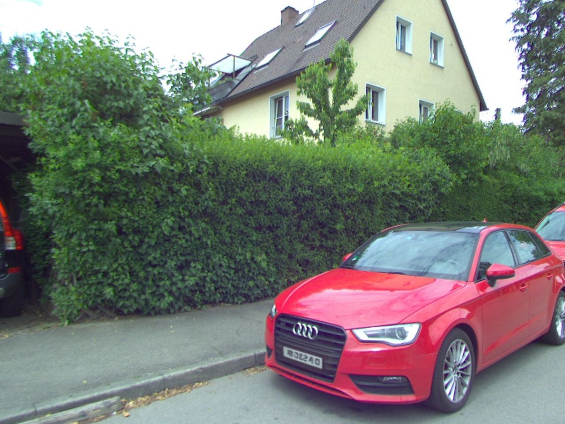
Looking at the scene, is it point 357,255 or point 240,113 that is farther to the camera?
point 240,113

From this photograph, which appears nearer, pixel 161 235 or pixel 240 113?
pixel 161 235

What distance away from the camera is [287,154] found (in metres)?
6.83

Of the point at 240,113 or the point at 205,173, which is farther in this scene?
the point at 240,113

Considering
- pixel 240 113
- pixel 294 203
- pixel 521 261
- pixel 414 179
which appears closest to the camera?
pixel 521 261

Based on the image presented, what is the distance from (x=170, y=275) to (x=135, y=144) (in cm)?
167

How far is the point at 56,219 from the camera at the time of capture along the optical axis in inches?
217

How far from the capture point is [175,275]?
19.6 feet

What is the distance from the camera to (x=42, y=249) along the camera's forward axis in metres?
6.33

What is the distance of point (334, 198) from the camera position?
761 centimetres

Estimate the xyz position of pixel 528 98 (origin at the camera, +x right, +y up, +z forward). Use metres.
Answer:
(9.48, 4.20, 17.37)

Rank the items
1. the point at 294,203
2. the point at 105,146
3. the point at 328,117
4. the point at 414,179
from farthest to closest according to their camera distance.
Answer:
1. the point at 328,117
2. the point at 414,179
3. the point at 294,203
4. the point at 105,146

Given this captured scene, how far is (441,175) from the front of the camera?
955 cm

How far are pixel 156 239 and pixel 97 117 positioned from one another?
159 cm

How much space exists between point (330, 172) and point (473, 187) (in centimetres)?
475

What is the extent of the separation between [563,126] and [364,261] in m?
14.6

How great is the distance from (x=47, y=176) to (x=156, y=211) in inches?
50.9

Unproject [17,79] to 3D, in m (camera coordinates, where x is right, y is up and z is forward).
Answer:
(-3.42, 1.64, 5.78)

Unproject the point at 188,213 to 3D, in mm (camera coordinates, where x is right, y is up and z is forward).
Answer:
(-1268, -18, 6093)

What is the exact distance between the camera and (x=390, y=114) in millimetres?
16868

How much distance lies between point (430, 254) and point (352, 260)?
1131 millimetres

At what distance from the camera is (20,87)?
5804 mm

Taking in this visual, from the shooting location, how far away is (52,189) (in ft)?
16.9
